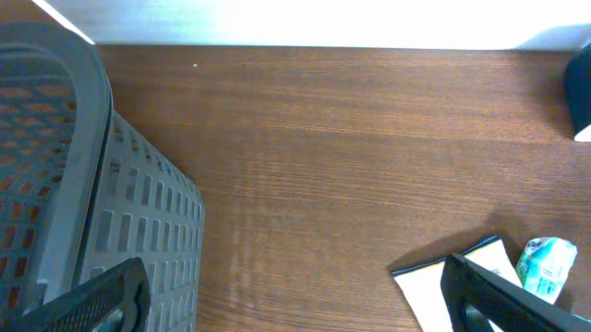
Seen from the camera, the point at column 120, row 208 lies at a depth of 214 millimetres.
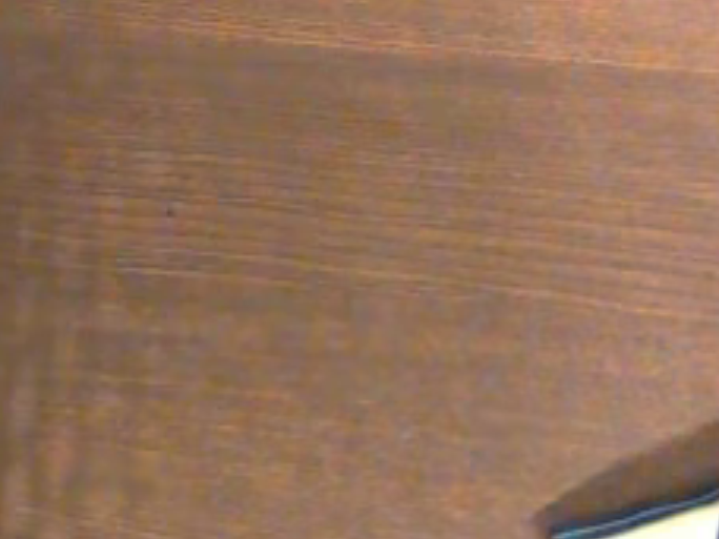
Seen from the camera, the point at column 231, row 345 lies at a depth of 425 millimetres.
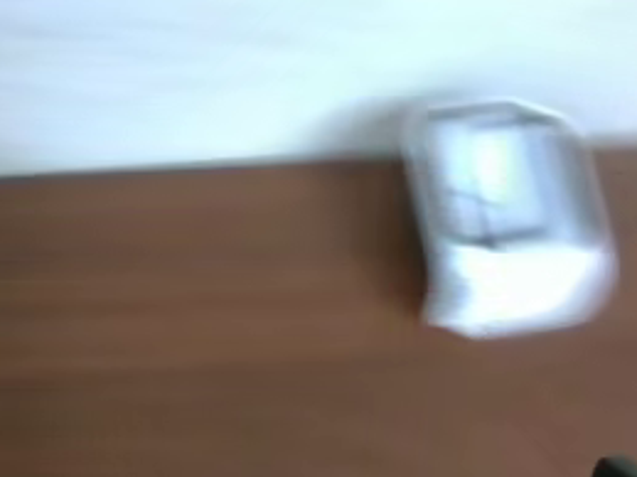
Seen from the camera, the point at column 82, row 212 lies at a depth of 535 millimetres.
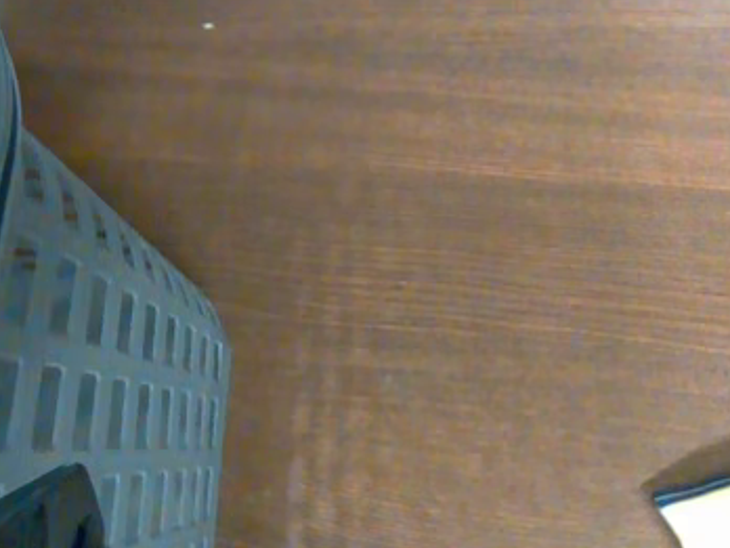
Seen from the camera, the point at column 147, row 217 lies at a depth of 490 millimetres.
